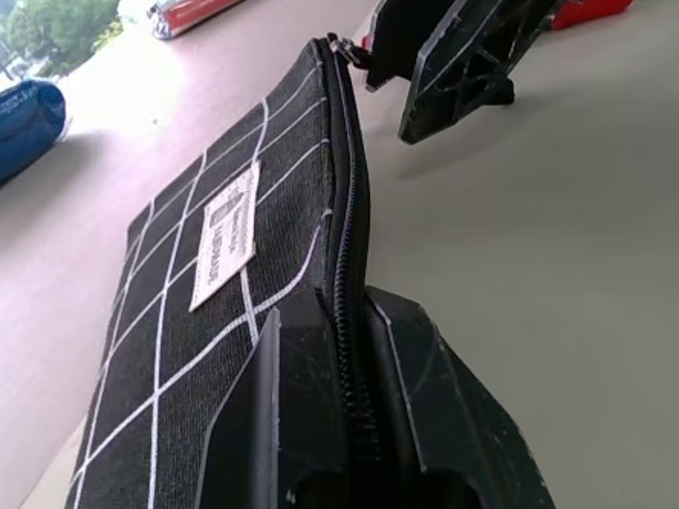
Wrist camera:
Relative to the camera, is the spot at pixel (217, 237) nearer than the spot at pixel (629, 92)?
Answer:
yep
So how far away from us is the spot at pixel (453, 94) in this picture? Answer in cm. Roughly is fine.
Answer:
approx. 21 centimetres
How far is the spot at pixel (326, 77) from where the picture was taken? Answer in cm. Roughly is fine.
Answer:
approx. 19 centimetres
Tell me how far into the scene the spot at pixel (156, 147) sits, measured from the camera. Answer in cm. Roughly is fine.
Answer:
approx. 37 centimetres
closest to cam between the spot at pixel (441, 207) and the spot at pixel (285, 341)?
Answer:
the spot at pixel (285, 341)
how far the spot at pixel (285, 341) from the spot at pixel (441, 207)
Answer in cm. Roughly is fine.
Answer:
approx. 15 centimetres
